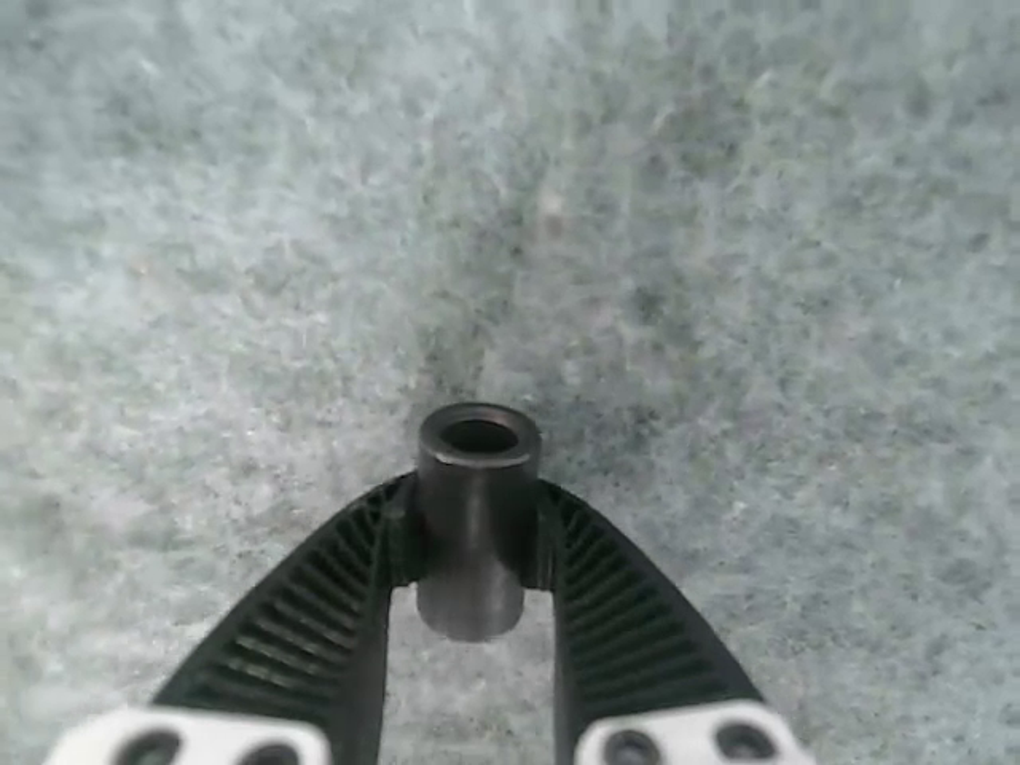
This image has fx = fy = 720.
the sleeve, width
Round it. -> 2 centimeters
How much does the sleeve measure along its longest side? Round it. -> 4 centimeters
